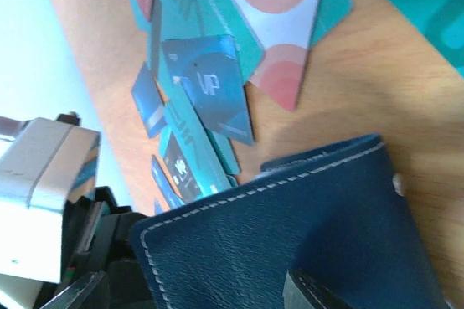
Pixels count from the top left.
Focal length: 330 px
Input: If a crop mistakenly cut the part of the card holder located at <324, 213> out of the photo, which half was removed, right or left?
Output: Right.
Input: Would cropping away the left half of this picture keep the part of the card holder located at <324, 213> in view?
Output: Yes.
